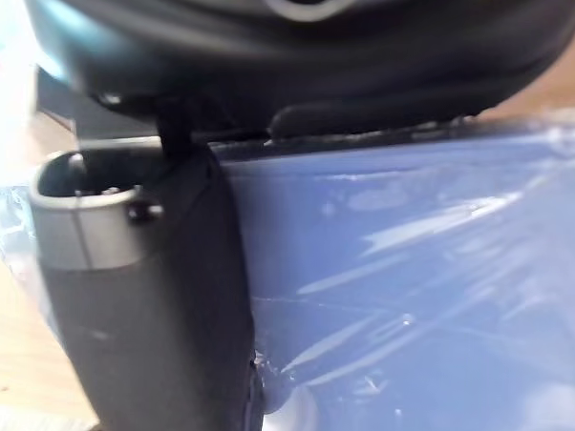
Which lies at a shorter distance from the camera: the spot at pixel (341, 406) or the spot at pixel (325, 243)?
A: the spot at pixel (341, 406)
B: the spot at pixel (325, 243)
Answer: B
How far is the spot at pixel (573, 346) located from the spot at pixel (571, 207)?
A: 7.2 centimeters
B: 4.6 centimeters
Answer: B
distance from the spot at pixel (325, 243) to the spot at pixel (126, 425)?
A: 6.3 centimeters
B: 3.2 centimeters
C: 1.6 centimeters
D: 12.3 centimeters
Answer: A
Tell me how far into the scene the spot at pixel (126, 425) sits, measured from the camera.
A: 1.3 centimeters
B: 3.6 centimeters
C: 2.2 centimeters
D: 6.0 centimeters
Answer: D
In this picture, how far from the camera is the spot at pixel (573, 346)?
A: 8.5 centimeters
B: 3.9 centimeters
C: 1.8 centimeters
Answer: A
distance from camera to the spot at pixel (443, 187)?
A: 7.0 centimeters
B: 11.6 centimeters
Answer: A
